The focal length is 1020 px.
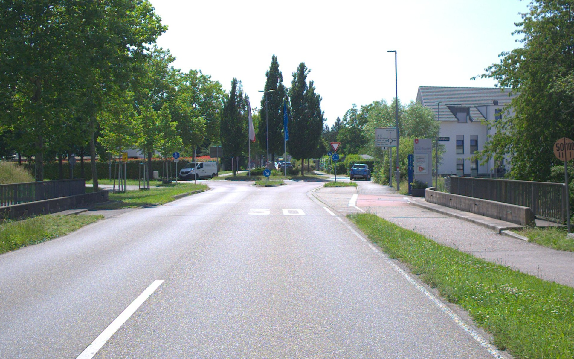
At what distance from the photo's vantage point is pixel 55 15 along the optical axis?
38.9 metres

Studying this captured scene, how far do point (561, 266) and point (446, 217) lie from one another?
1160 cm

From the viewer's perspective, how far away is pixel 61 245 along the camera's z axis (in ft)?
62.3

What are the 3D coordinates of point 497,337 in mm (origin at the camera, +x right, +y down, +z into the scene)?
(1813, 1371, 8734)

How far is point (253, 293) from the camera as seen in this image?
11498mm

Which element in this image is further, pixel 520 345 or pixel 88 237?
pixel 88 237

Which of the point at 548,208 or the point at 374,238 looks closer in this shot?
the point at 374,238

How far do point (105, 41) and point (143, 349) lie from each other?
34.1 metres

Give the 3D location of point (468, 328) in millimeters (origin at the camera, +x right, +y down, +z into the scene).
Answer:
(1654, 1366, 9257)

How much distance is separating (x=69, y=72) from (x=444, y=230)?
817 inches

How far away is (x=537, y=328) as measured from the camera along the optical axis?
8671mm

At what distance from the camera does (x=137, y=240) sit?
19.4m

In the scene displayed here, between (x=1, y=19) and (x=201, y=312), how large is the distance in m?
31.2

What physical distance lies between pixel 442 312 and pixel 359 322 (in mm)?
1125

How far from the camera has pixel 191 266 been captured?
1434 centimetres

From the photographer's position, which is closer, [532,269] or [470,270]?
[470,270]

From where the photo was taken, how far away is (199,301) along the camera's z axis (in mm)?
10784

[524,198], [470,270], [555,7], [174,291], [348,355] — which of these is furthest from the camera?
[555,7]

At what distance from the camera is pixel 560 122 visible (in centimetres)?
3441

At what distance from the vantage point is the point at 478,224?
81.3ft

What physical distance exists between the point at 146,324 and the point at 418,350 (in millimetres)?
2589

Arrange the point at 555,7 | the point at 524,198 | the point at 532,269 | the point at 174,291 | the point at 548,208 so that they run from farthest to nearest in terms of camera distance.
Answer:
the point at 555,7, the point at 524,198, the point at 548,208, the point at 532,269, the point at 174,291

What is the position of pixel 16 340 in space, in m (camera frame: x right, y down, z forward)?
(-2.23, 1.35, 8.50)
